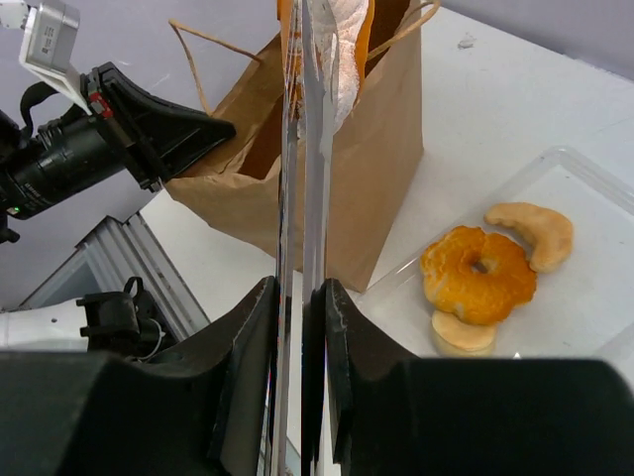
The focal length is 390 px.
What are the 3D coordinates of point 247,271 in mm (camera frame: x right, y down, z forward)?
(-118, 46, 651)

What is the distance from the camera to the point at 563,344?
0.457m

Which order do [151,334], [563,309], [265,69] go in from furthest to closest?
[151,334], [563,309], [265,69]

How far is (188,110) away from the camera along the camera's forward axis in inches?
14.20

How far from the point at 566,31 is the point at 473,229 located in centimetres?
34.9

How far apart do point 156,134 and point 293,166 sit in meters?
0.237

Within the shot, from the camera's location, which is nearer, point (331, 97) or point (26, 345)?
point (331, 97)

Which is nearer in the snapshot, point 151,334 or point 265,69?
point 265,69

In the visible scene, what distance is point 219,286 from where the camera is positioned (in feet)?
2.162

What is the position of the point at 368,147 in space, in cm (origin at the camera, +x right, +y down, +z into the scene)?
(4.9, -9.3, 37.5)

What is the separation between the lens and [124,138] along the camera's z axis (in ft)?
1.050

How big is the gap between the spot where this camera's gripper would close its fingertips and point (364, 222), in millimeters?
320

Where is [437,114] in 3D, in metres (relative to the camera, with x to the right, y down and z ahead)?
(0.198, -0.213, 0.637)

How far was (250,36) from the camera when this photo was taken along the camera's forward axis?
0.756 m

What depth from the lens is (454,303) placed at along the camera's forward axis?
0.443 metres

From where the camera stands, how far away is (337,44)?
15.3 centimetres

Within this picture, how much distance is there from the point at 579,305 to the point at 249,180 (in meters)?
0.420

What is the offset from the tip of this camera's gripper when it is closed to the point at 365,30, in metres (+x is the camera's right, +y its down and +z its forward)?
(0.025, -0.102, 0.004)

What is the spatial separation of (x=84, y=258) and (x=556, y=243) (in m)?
0.839

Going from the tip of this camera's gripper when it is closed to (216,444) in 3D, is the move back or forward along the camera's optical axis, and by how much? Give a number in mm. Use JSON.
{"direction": "back", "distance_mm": 82}

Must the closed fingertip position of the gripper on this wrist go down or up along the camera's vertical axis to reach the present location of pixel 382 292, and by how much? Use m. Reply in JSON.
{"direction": "down", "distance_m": 0.052}

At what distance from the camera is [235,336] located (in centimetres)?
8.9

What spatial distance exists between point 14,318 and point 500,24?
33.96 inches

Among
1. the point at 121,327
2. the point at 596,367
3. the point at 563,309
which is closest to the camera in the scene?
the point at 596,367

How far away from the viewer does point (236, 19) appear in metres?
0.719

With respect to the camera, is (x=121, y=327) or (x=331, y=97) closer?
(x=331, y=97)

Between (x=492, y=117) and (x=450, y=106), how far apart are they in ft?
0.233
